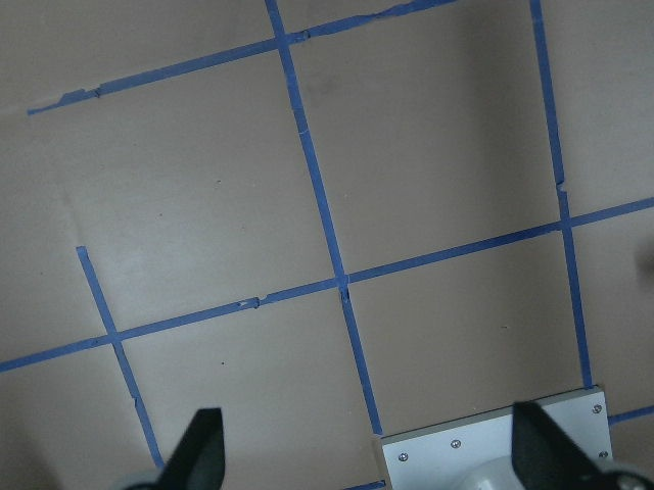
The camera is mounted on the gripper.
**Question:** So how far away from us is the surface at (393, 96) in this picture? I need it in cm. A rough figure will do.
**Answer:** 46 centimeters

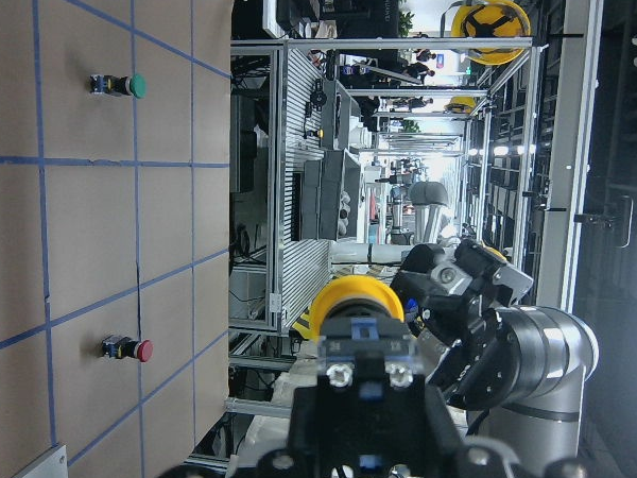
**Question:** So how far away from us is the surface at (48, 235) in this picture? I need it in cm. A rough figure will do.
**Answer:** 72 centimeters

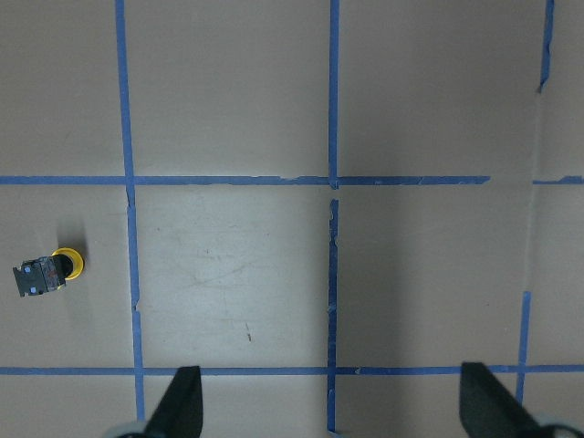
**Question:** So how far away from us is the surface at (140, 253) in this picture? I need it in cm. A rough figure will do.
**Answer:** 51 centimeters

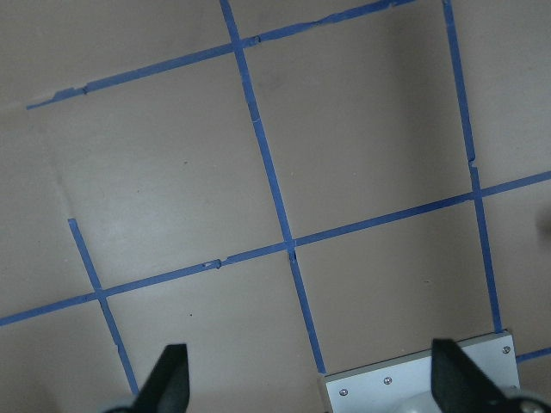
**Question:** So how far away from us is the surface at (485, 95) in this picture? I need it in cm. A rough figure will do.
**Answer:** 47 centimeters

